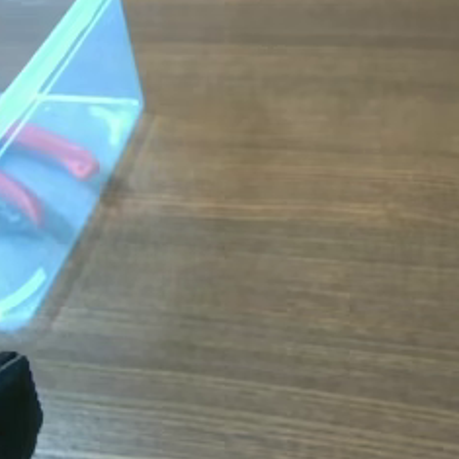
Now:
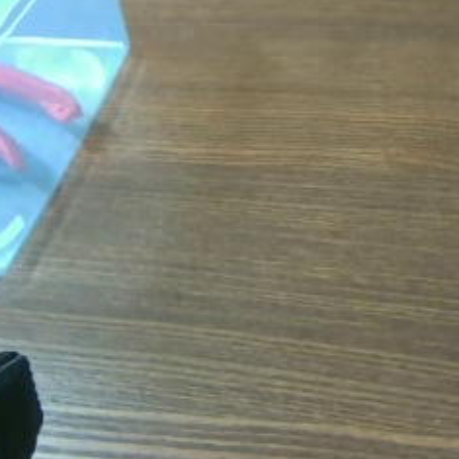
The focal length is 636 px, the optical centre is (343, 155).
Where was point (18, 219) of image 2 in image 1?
[40, 272]
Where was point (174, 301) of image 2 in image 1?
[187, 351]
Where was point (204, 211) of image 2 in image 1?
[214, 264]
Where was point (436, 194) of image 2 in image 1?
[433, 248]
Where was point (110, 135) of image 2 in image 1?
[125, 190]
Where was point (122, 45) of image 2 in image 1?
[136, 102]
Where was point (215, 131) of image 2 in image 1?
[225, 186]
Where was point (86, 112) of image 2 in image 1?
[104, 168]
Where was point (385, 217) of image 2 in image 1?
[385, 271]
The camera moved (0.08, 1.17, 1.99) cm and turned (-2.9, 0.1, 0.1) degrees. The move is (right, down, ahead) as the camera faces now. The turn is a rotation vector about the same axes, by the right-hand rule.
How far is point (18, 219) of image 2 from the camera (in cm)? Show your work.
Match in image 1: (40, 272)
Lens distortion: small
With the camera's turn undone = (40, 272) rotated by (2.9, -0.1, -0.1) degrees = (41, 240)
Disparity in x = 41 - 18 = 23 px
Pixels from centre = 41 - 343 = -302 px
Depth = (focal length * move right - pixels from centre * move ahead) / disparity = (636 * 0.08 - (-302) * 1.99) / 23 = (50.88 - (-600.98)) / 23 = 651.86 / 23 = 28.3 cm
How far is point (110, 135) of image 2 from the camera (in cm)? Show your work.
Match in image 1: (125, 190)
Lens distortion: small
With the camera's turn undone = (125, 190) rotated by (2.9, -0.1, -0.1) degrees = (124, 158)
Disparity in y = 158 - 135 = 23 px
Pixels from centre = 158 - 155 = 3 px
Depth = (focal length * move down - pixels from centre * move ahead) / disparity = (636 * 1.17 - 3 * 1.99) / 23 = (744.12 - 5.97) / 23 = 738.15 / 23 = 32.1 cm
